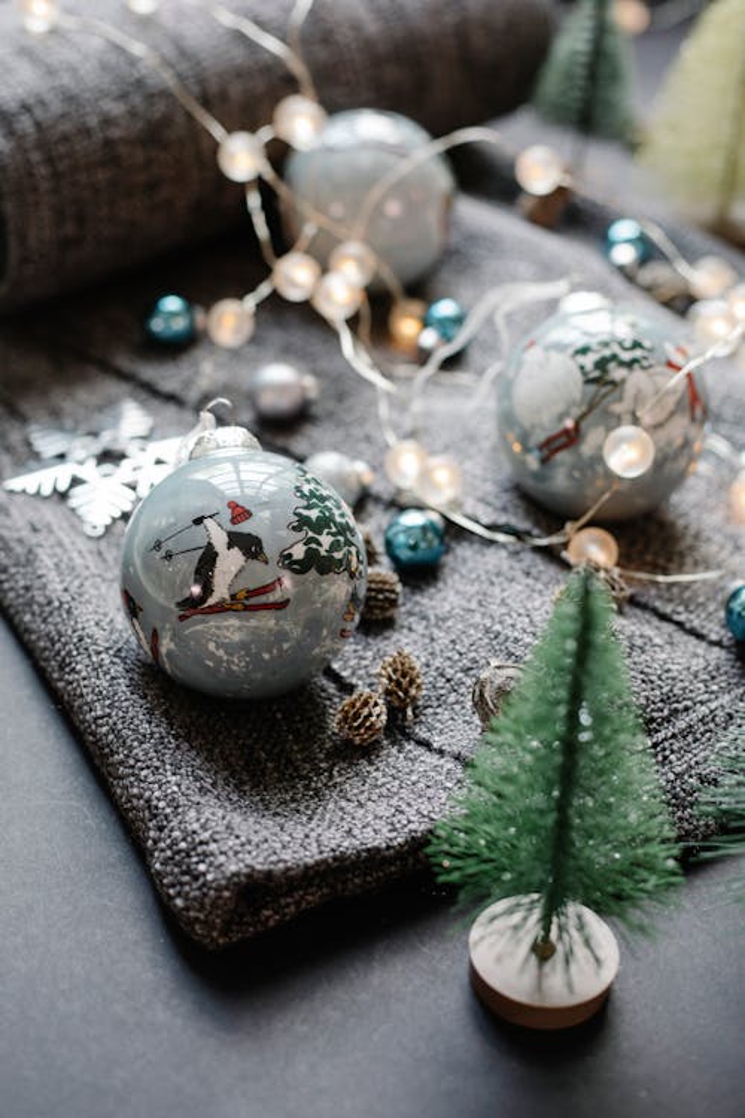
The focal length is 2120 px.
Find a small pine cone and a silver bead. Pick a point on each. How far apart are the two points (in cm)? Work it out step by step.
Small pine cone: pixel (401, 681), depth: about 70.3 cm
Silver bead: pixel (282, 391), depth: about 84.3 cm
Gap in the image plane: about 11.6 cm
Depth gap = 84.3 - 70.3 = 14.0 cm
Total distance = sqrt(gap in the image plane^2 + depth gap^2) = sqrt(11.6^2 + 14.0^2) = 18.2 cm
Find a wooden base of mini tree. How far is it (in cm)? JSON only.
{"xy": [543, 977], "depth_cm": 61.7}
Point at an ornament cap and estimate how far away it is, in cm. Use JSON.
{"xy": [216, 434], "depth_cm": 71.7}
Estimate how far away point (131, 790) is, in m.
0.668
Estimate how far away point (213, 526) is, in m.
0.666
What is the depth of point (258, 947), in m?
0.641
